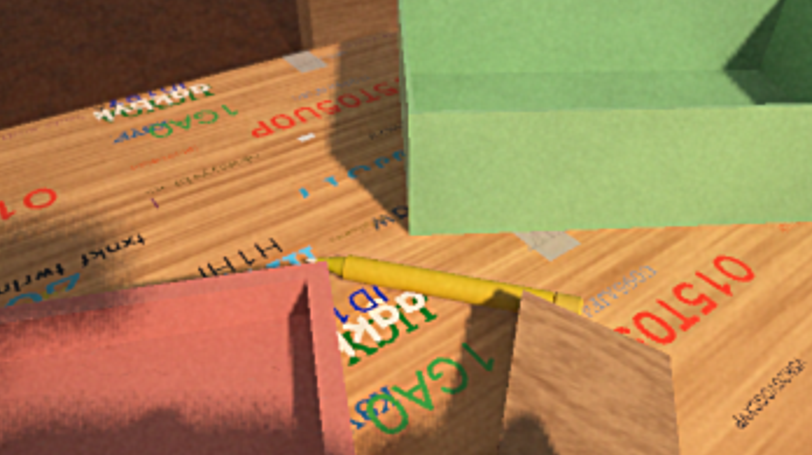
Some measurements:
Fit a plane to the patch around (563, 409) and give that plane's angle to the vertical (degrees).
70°

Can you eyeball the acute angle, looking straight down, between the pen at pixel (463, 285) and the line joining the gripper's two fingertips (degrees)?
13°

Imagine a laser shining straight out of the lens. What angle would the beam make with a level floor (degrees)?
40°

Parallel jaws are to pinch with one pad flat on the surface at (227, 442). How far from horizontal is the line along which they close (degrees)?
90°

